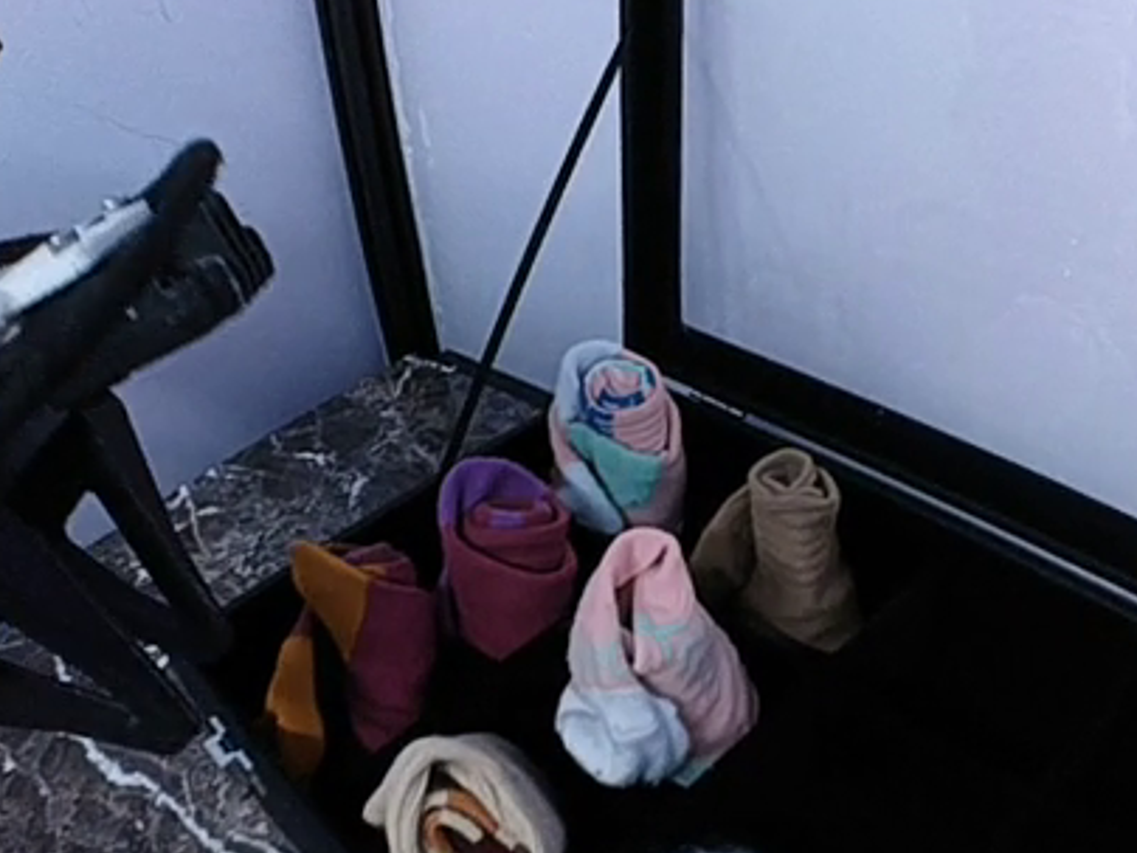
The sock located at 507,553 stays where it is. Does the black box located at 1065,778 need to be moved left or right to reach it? left
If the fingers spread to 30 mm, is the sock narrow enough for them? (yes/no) no
